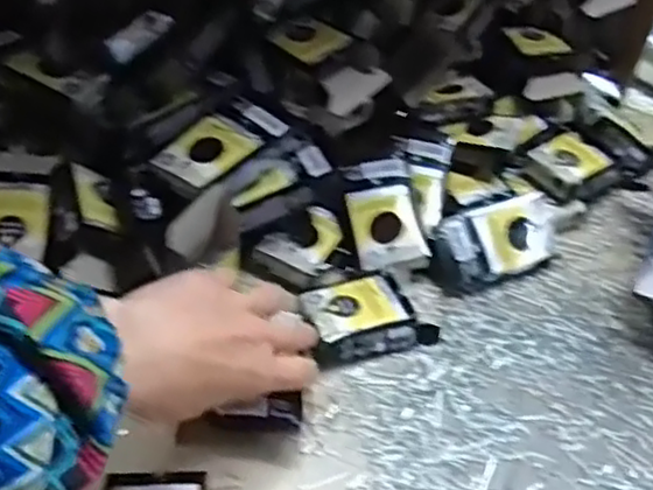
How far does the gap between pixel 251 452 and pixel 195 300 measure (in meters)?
0.118

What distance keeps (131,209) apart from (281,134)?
115 millimetres

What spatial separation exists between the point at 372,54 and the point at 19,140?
0.918ft

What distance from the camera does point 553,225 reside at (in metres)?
0.616

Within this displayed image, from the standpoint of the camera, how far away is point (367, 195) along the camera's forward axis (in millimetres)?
583

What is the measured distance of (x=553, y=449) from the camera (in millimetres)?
480

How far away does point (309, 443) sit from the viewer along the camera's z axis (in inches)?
18.69

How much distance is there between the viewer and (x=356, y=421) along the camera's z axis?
490mm

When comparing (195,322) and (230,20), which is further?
(230,20)

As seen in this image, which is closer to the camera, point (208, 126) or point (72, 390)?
point (72, 390)

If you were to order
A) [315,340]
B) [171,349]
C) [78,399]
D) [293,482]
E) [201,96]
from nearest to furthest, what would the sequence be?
[78,399] < [171,349] < [293,482] < [315,340] < [201,96]

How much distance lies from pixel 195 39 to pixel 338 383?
272 mm

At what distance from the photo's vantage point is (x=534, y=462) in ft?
1.551

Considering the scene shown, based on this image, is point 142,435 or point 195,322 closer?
point 195,322

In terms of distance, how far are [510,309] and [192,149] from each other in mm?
255

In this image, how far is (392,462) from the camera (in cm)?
47.0

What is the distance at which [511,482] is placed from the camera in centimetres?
46.1

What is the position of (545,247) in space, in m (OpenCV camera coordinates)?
(0.174, 0.002, 0.603)

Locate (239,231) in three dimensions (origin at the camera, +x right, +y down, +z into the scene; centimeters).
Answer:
(-5.8, -0.9, 52.5)

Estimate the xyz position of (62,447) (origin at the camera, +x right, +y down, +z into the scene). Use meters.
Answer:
(-0.101, 0.078, 0.303)

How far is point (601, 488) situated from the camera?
0.460 m

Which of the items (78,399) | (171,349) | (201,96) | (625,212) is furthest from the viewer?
(625,212)
